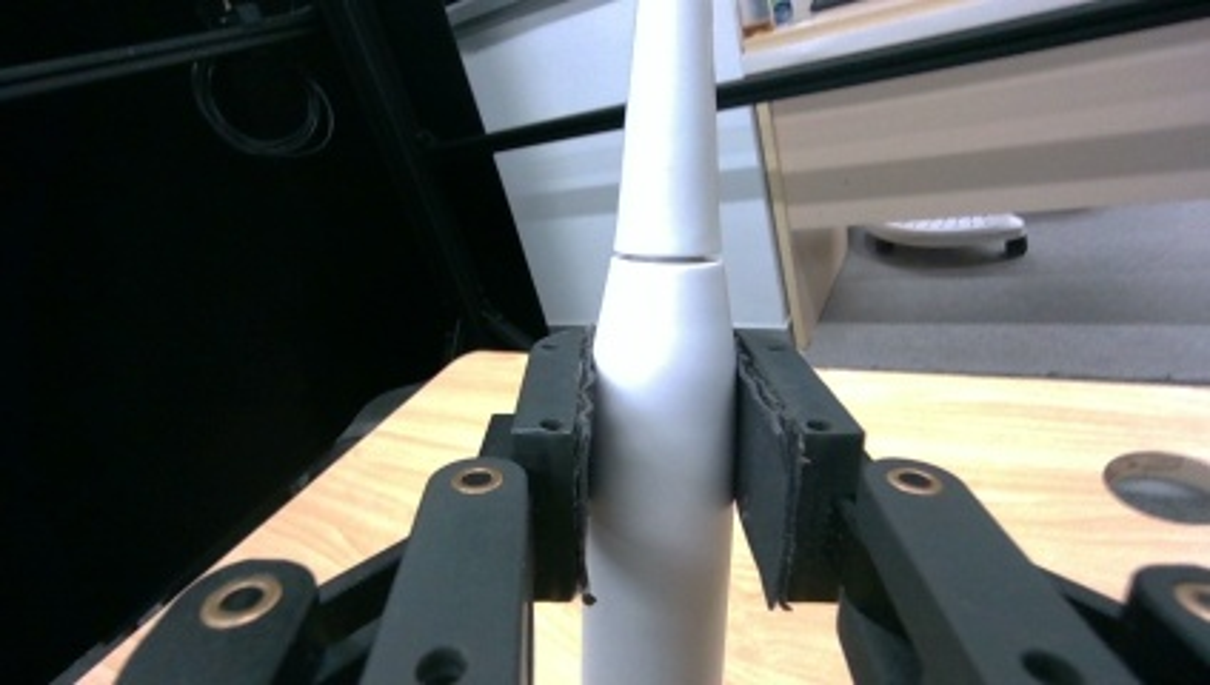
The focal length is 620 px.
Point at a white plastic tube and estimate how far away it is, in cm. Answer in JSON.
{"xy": [666, 343], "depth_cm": 9.0}
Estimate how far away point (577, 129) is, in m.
1.090
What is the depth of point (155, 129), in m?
0.942
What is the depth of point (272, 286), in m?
1.101
